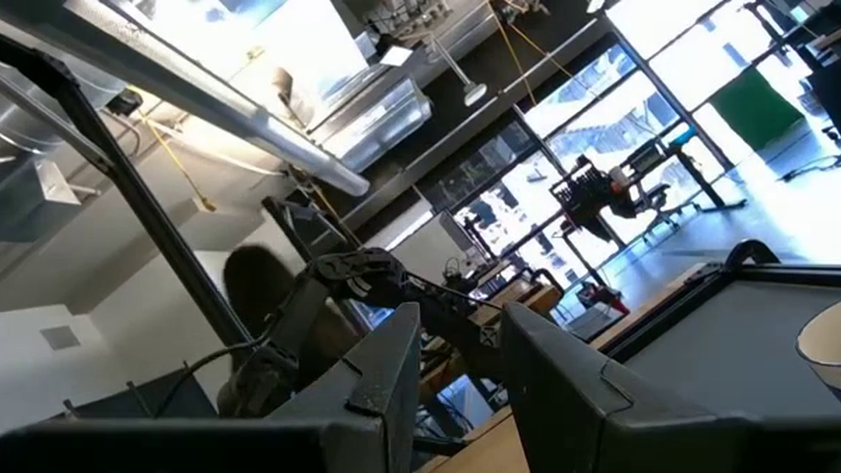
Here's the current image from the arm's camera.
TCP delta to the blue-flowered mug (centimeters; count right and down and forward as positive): (+23.4, +8.5, +14.1)
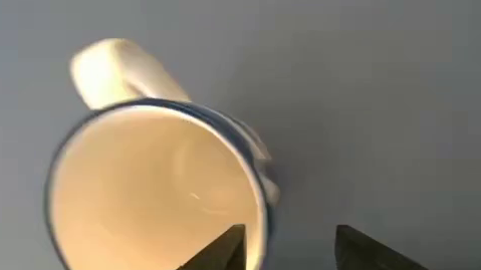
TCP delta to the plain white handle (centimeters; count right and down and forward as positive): (-6.9, -5.1, +4.5)
